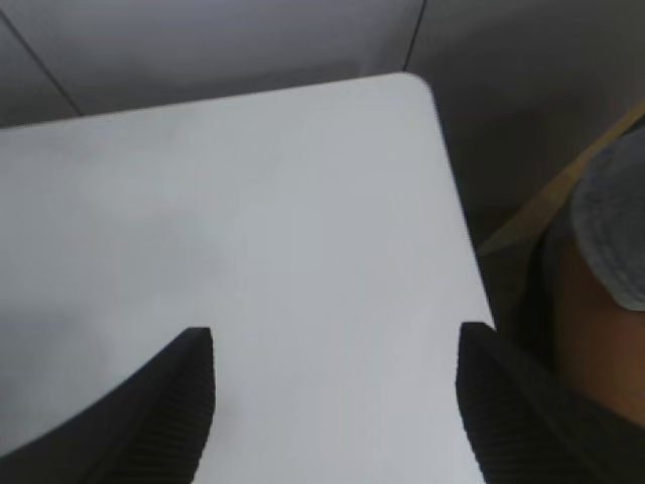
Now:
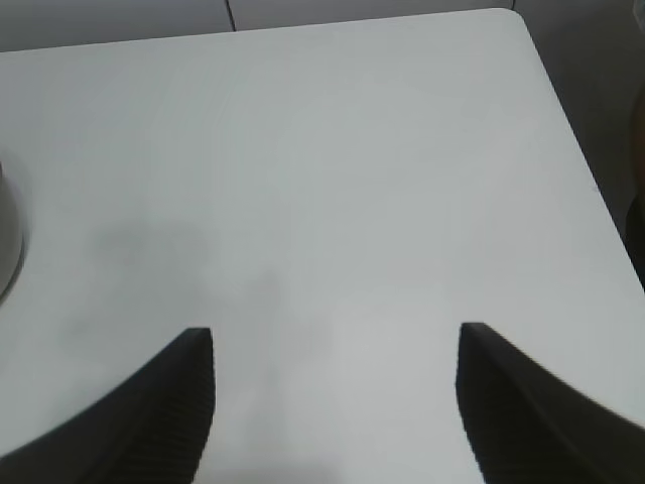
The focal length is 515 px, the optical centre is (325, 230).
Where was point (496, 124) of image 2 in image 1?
[433, 330]
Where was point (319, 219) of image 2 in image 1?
[285, 463]
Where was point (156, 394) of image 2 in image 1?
on the gripper
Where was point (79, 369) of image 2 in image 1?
out of view
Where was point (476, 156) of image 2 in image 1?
[419, 371]
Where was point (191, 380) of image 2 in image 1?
on the gripper
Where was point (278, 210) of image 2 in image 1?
[246, 457]
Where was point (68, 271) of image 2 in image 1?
out of view
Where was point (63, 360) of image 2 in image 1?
out of view
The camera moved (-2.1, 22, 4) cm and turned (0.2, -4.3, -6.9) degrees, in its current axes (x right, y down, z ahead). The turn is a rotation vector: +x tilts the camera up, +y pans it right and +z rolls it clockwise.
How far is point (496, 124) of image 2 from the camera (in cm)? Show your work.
Match in image 1: (433, 330)
Lens distortion: small
Corrected for the turn = (433, 330) rotated by (-0.2, 4.3, 6.9) degrees = (461, 349)
Disparity in y = 349 − 124 = 225 px
Pixels from centre = 349 − 230 = 119 px
Depth = (focal length × move down − pixels from centre × move ahead) ÷ disparity = (515 × 22 − 119 × 4) ÷ 225 = (11330 − 476) ÷ 225 = 10854 ÷ 225 = 48.2 cm
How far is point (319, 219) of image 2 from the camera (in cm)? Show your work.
Match in image 1: (285, 463)
Lens distortion: small
Corrected for the turn = (285, 463) rotated by (-0.2, 4.3, 6.9) degrees = (296, 460)
Disparity in y = 460 − 219 = 241 px
Pixels from centre = 460 − 230 = 230 px
Depth = (focal length × move down − pixels from centre × move ahead) ÷ disparity = (515 × 22 − 230 × 4) ÷ 241 = (11330 − 920) ÷ 241 = 10410 ÷ 241 = 43.2 cm
